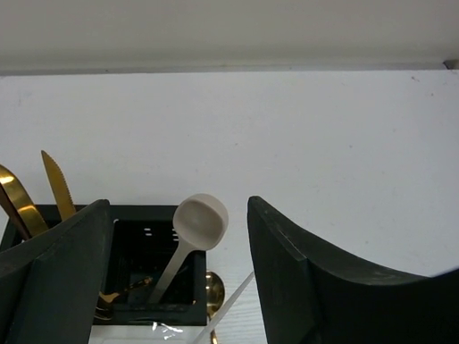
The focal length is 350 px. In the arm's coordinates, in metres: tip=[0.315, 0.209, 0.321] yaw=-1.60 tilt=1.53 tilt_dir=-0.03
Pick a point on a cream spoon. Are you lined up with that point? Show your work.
Cream spoon: pixel (197, 218)
Where the gripper would land if lowered vertically: (191, 309)
Error right in the picture ~ 0.006 m
Error up in the picture ~ 0.065 m
Picture right, in the arm's axes = (cos(yaw), sin(yaw)) = (cos(-1.60), sin(-1.60)) = (-0.029, -1.000)
Picture up, in the arm's axes = (-sin(yaw), cos(yaw)) = (1.000, -0.029)
Move = error right * picture right + error up * picture up = 0.006 * (-0.029, -1.000) + 0.065 * (1.000, -0.029) = (0.065, -0.008) m
New position = tip + move = (0.315, 0.209) + (0.065, -0.008) = (0.380, 0.201) m
Distance to move = sqrt(0.065**2 + (-0.008)**2) = 0.065 m
Lined up (within 0.02 m)? 0.065 >= 0.02, so no
